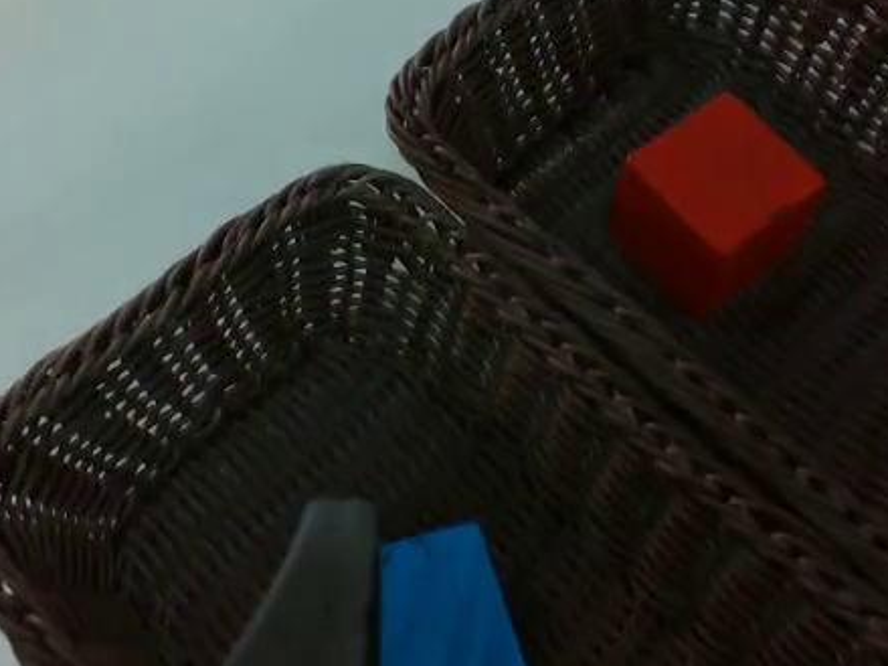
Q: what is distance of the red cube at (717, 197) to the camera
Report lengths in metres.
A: Its depth is about 0.419 metres.
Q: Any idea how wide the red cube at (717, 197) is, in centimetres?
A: Close to 6.6 centimetres.
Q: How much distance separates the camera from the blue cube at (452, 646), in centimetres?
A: It's roughly 35.1 centimetres from the lens.
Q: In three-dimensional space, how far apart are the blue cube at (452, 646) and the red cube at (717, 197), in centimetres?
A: ~17.5 centimetres
